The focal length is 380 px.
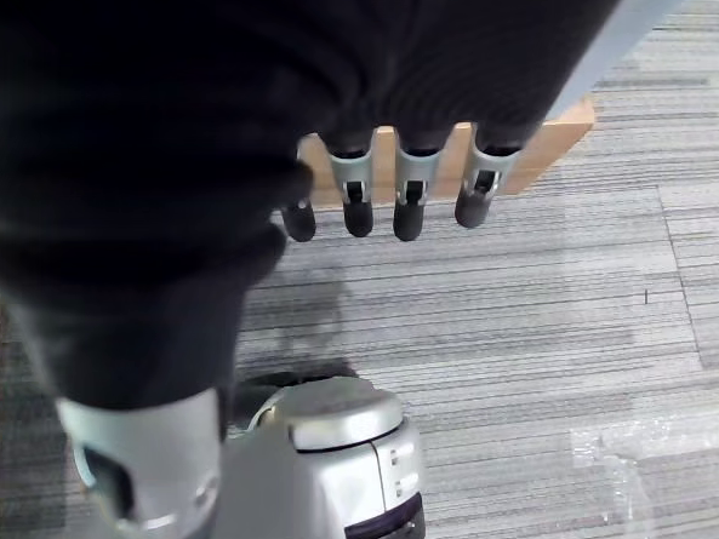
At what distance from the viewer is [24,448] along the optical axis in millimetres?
504

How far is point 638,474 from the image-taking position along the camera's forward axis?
551 millimetres

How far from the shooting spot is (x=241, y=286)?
7.8 centimetres

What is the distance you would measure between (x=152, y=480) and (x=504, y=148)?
0.144m

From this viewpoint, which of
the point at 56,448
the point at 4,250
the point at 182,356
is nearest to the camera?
the point at 4,250

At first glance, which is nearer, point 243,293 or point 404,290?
point 243,293

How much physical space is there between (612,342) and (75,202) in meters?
0.690

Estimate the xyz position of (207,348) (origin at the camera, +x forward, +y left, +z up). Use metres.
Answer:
(0.094, 0.037, -0.020)

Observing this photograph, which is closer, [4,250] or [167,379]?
[4,250]

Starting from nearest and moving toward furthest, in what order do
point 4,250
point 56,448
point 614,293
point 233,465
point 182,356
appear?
point 4,250 → point 182,356 → point 233,465 → point 56,448 → point 614,293

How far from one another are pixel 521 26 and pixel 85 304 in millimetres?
96

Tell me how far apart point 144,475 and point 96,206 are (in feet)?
0.237

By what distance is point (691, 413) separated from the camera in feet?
1.874

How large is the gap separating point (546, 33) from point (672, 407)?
2.309 feet

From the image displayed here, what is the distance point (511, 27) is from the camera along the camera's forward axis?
0.229 ft

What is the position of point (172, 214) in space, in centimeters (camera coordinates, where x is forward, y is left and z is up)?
(5.6, 2.7, 0.8)

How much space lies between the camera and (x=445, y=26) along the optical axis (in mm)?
66

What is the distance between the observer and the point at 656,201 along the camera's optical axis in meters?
0.636

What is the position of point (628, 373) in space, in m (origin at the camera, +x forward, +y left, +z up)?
(0.581, -0.403, -0.157)

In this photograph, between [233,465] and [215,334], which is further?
[233,465]

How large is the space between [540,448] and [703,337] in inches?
12.22

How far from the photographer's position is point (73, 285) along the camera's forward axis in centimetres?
7.2

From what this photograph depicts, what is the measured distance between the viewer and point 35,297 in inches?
2.82
